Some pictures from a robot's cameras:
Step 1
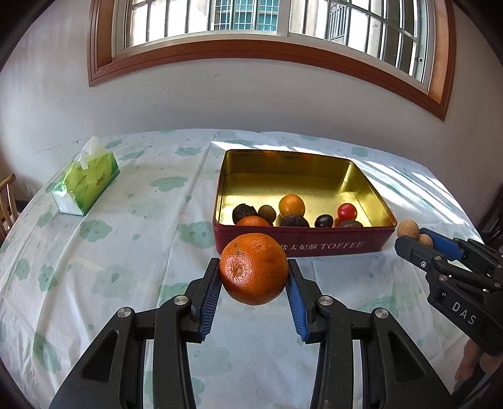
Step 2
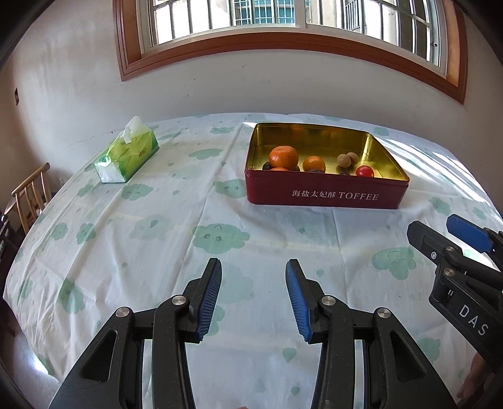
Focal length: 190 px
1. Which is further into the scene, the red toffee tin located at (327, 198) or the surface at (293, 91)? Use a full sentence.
Of the red toffee tin located at (327, 198) and the surface at (293, 91), the camera is farther from the surface at (293, 91).
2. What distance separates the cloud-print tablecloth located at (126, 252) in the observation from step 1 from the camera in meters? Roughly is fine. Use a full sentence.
The camera sees the cloud-print tablecloth located at (126, 252) in the observation from step 1 at a depth of 0.21 m.
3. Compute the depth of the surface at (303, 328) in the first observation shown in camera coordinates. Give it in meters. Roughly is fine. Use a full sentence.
Along the camera's viewing axis, the surface at (303, 328) in the first observation shown is 0.07 m out.
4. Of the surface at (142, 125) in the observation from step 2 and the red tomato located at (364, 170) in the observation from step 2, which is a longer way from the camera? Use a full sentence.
Depth comparison of the surface at (142, 125) in the observation from step 2 and the red tomato located at (364, 170) in the observation from step 2: the farther is the surface at (142, 125) in the observation from step 2.
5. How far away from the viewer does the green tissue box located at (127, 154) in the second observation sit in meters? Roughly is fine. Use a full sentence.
From the lens, the green tissue box located at (127, 154) in the second observation is about 0.31 m away.
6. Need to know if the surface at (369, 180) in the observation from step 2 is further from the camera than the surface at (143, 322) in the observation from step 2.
yes
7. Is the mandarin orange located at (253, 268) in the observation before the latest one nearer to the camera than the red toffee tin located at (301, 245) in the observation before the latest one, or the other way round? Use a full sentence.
Measured from the camera, the closer of the red toffee tin located at (301, 245) in the observation before the latest one and the mandarin orange located at (253, 268) in the observation before the latest one is the mandarin orange.
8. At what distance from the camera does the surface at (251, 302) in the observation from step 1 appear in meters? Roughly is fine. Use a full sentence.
The surface at (251, 302) in the observation from step 1 sits 0.10 m from the camera.
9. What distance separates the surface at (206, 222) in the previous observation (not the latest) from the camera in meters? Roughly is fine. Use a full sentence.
Looking through the camera, the surface at (206, 222) in the previous observation (not the latest) is about 0.26 m away.
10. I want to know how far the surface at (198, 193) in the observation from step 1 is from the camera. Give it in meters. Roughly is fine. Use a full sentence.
The surface at (198, 193) in the observation from step 1 appears at a camera distance of 0.30 m.
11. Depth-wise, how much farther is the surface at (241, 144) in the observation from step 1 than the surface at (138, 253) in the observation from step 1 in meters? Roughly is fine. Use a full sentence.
The difference in camera distance, the surface at (241, 144) in the observation from step 1 minus the surface at (138, 253) in the observation from step 1, is 0.23 m.
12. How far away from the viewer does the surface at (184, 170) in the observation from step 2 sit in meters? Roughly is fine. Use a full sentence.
The estimated depth of the surface at (184, 170) in the observation from step 2 from the camera is 0.33 m.
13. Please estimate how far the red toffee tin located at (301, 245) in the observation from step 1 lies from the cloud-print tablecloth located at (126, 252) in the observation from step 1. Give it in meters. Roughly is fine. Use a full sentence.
The real-world distance between the red toffee tin located at (301, 245) in the observation from step 1 and the cloud-print tablecloth located at (126, 252) in the observation from step 1 is approximately 0.22 m.
